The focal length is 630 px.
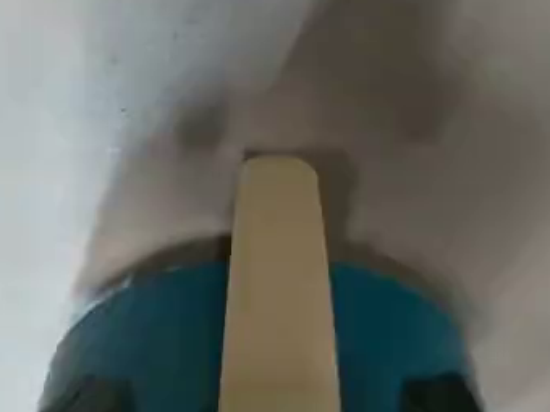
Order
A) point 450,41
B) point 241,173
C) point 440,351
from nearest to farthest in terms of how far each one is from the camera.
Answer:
point 450,41
point 241,173
point 440,351

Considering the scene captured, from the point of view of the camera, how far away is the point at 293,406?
0.175 m

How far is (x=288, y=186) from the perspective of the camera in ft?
0.778

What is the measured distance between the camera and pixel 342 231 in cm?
28.5

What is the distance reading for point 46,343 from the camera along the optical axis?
1.137 feet

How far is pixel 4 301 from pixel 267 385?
7.77 inches

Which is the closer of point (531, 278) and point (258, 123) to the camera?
point (258, 123)

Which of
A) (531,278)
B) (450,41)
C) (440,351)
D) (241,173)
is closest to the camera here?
(450,41)

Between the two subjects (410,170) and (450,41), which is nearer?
(450,41)

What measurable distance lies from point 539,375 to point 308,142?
0.220 m

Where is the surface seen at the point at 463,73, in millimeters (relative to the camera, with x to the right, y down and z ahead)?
(70, -49, 227)

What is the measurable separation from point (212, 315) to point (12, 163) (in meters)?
0.104

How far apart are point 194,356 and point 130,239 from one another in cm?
7.7

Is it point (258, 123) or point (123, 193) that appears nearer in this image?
point (258, 123)

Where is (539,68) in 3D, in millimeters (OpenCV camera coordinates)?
(98, -51, 225)

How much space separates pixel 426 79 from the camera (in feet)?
0.753

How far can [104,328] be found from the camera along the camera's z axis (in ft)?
0.889

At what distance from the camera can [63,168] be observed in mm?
263

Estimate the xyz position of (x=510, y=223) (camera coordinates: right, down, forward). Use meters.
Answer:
(0.107, 0.008, 0.279)

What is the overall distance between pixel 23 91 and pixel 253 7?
0.094 metres

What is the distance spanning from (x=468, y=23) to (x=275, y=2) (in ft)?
0.221

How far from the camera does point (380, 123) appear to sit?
244 mm

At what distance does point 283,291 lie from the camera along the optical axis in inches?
7.88
